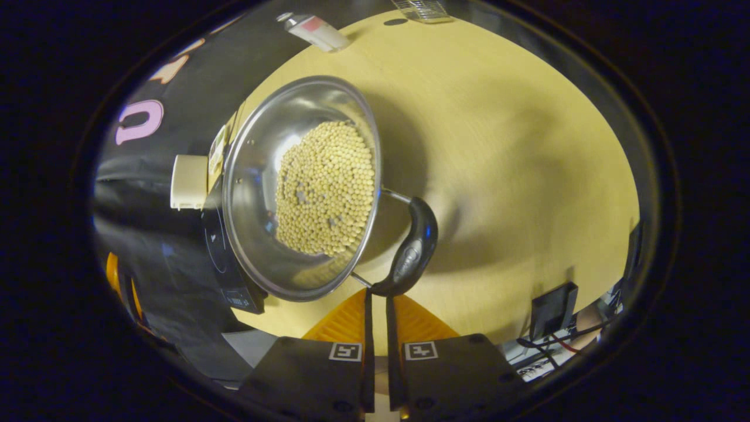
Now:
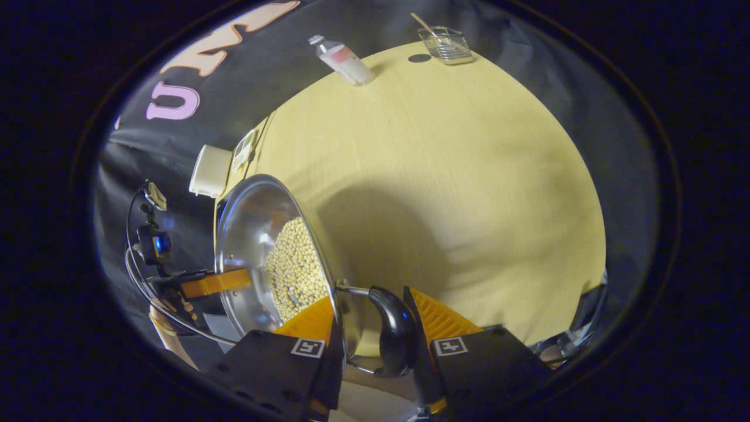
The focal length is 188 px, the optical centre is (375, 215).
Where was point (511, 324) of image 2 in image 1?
[573, 279]
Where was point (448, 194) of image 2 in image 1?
[478, 134]
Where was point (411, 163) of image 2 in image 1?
[422, 107]
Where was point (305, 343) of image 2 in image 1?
on the gripper
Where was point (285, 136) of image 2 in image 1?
hidden
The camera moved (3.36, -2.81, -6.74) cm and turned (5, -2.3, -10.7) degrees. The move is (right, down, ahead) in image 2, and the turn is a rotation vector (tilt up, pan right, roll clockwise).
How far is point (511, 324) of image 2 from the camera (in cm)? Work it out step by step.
Same point in image 1: (573, 279)
Lens distortion: too large to triangulate
Estimated depth ≈ 15.3 cm
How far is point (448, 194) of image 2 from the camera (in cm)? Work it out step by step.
Same point in image 1: (478, 134)
Lens distortion: too large to triangulate
Estimated depth ≈ 22.3 cm
